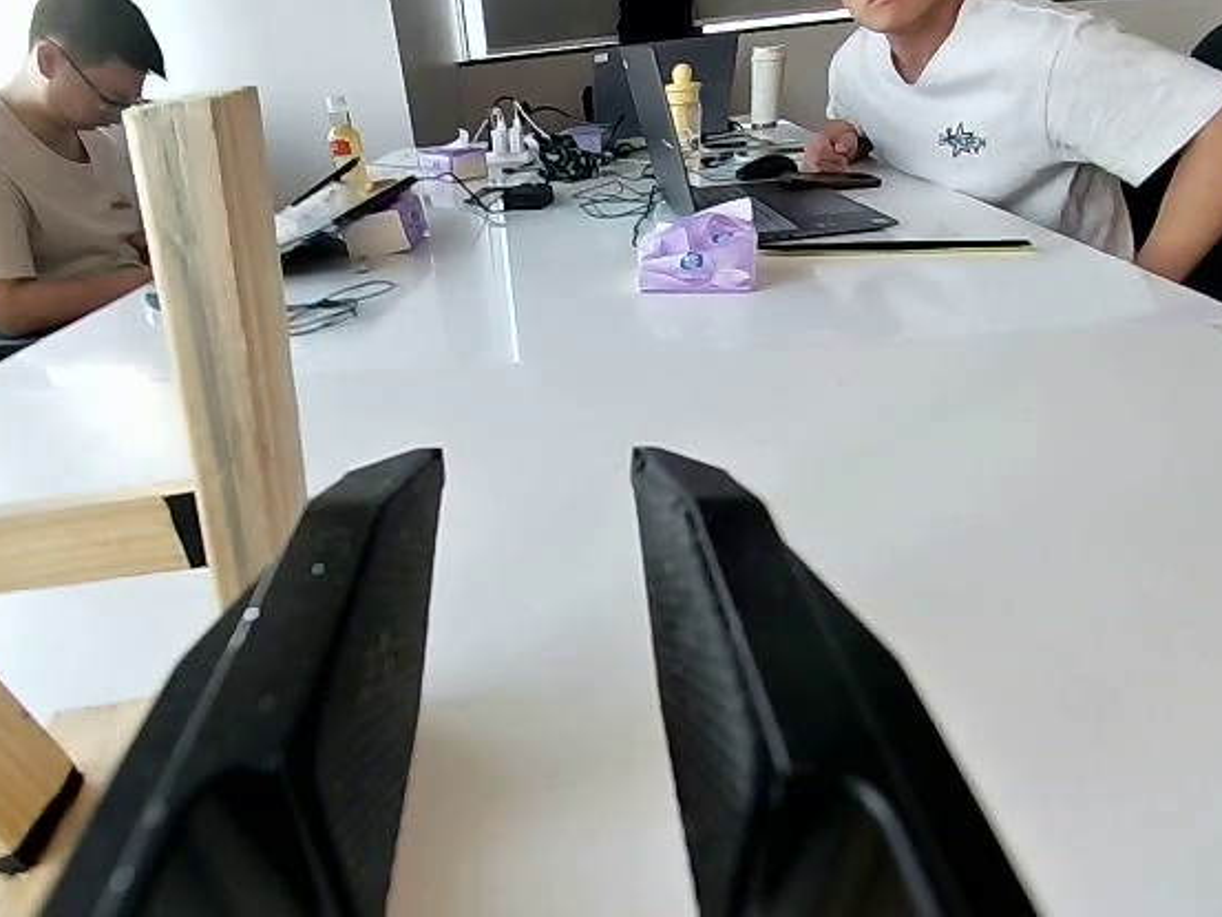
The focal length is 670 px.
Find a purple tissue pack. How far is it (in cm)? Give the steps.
Pixel: (706, 253)
Opposite edges: (639, 247), (756, 247)
Size in pixels = 756 - 639 = 117 px
Physical size ≈ 11.9 cm
Depth = focal length · physical size / size in pixels = 670 · 11.9 / 117 = 68.1 cm
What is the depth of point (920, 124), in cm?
97.0
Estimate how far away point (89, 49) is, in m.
1.065
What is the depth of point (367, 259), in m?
0.931
